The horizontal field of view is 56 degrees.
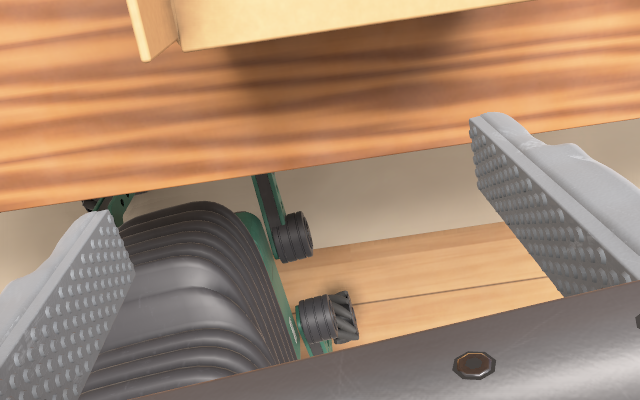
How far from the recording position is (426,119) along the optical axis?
1.684ft

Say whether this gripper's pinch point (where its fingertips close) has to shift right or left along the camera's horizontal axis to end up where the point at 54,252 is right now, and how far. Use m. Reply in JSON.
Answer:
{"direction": "left", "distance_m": 0.064}

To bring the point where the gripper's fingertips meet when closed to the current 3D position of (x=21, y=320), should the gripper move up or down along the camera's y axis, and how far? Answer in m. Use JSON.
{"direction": "down", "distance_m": 0.026}

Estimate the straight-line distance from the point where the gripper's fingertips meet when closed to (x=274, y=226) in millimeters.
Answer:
933

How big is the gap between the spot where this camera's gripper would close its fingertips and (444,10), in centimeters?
20.5

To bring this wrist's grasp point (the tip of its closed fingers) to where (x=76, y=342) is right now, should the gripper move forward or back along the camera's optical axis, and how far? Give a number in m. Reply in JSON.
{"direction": "back", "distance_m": 0.042}

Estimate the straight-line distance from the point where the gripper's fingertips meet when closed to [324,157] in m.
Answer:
0.339

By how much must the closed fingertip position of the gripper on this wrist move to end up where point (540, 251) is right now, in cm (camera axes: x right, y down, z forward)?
(5.7, 1.2, -5.0)

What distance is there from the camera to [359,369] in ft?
0.234

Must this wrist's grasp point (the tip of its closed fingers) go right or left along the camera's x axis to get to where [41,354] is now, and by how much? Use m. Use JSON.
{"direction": "left", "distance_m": 0.052}

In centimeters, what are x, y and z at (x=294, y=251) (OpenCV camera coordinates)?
(-4.7, 9.5, 111.2)

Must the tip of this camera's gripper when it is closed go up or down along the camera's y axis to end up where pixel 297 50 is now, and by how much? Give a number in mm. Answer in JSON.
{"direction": "up", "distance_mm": 120}

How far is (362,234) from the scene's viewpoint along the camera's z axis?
1.417 metres

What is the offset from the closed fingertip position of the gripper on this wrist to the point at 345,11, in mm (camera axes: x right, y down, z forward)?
(22, -106, 155)

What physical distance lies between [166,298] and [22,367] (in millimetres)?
701

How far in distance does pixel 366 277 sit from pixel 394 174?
0.897ft

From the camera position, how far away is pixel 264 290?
0.999 meters

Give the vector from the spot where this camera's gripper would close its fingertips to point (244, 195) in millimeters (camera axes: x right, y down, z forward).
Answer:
(-163, -10, 1179)

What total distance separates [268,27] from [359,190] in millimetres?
1041

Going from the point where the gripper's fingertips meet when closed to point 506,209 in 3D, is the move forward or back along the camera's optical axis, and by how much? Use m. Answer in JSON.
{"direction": "back", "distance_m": 0.027}
